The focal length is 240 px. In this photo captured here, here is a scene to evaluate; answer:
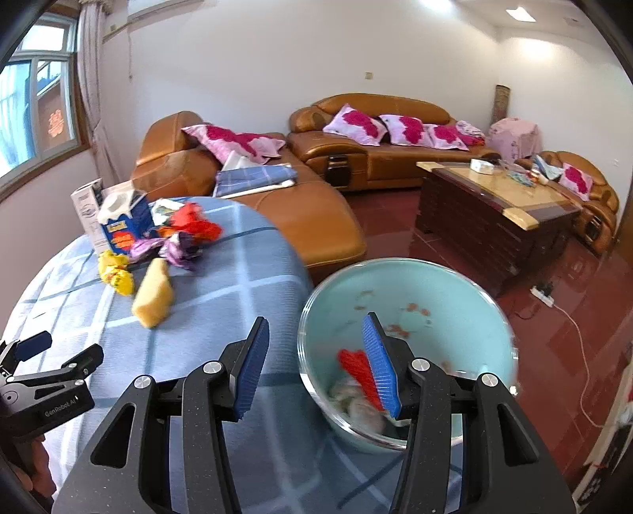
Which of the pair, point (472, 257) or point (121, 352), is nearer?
point (121, 352)

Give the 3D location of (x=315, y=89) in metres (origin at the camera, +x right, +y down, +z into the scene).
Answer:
(0.019, -1.798, 2.125)

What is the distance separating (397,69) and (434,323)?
312.3 cm

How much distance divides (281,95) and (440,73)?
2.20 meters

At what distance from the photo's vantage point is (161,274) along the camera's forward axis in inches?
8.96

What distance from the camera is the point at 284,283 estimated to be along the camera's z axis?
24.3 cm

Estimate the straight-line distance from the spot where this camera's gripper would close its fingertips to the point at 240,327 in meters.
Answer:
0.10

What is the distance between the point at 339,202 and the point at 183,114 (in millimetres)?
1245

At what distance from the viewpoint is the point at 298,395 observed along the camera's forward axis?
173 mm

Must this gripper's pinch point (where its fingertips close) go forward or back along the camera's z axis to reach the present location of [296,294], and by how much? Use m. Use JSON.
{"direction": "forward", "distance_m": 0.110}

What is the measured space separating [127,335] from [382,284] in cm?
30.7

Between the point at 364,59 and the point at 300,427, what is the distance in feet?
10.10

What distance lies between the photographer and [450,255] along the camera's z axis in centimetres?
125.7

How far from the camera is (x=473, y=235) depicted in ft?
3.40

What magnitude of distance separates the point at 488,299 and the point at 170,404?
11.46 inches

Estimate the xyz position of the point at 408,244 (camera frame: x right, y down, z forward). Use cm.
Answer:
(56.3, -9.1, 137.3)

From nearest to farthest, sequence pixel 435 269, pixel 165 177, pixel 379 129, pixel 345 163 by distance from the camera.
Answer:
pixel 435 269, pixel 165 177, pixel 345 163, pixel 379 129

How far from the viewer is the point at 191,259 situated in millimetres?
286

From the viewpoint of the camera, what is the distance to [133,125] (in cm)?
171.3

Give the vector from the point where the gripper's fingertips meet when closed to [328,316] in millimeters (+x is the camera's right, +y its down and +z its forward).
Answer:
(16, 28, 148)

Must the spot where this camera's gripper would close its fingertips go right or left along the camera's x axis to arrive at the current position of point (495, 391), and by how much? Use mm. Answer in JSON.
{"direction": "right", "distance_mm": 56}

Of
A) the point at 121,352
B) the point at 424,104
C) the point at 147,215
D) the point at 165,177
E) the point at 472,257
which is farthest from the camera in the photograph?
the point at 424,104

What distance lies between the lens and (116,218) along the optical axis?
0.28 m

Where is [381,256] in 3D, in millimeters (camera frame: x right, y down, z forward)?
(374, -19, 1303)

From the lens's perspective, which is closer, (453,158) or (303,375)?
(303,375)

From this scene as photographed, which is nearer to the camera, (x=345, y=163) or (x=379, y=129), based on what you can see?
(x=345, y=163)

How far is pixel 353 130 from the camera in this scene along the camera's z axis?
1841 mm
